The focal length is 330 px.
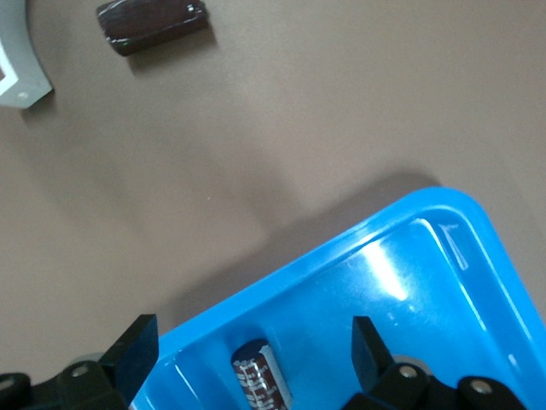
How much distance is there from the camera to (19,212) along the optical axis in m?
0.237

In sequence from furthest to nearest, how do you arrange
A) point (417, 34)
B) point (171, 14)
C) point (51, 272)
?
point (51, 272)
point (417, 34)
point (171, 14)

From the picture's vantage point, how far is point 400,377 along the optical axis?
10.1 centimetres

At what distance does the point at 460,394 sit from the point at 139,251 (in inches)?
8.32

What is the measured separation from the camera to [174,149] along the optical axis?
0.755ft

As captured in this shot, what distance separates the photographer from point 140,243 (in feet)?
0.784

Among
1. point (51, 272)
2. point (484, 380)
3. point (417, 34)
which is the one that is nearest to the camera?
point (484, 380)

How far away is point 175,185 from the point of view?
0.233m

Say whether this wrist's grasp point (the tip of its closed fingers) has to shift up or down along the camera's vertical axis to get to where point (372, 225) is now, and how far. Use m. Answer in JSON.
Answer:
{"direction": "up", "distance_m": 0.052}

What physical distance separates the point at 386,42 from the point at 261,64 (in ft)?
0.278

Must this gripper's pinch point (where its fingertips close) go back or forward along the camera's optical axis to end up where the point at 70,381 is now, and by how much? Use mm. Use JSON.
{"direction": "back", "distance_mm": 64}

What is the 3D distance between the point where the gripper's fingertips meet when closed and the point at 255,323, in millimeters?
82

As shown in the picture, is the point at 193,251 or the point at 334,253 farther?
the point at 193,251

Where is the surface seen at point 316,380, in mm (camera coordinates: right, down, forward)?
(31, 130, 249)

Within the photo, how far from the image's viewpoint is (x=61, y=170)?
0.233 metres

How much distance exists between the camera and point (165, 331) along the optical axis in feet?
0.813

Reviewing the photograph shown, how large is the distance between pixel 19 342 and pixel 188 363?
131 millimetres

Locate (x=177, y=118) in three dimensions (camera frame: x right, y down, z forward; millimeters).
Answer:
(-67, -62, 227)

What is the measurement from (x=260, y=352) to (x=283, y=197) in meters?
0.106

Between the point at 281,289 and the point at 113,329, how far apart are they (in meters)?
0.138

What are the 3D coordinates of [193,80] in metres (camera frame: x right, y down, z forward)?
(-0.056, -0.087, 0.224)

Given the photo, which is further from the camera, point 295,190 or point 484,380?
point 295,190

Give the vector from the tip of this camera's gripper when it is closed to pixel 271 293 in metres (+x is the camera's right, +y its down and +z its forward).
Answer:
(0.008, -0.008, 0.046)

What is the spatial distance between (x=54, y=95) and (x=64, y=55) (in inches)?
1.10

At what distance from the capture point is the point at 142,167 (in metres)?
0.232

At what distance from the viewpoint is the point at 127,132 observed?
0.751 feet

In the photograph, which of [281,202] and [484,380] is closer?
[484,380]
